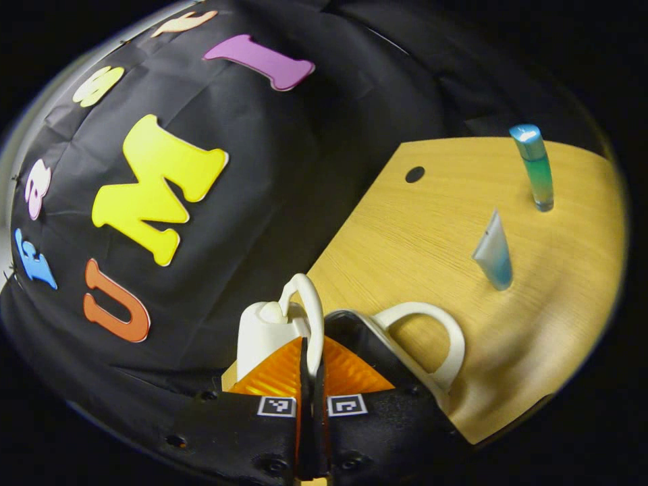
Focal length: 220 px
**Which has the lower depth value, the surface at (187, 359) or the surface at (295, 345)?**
surface at (295, 345)

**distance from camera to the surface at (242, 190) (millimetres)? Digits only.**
431

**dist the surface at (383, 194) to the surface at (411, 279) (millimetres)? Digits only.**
272

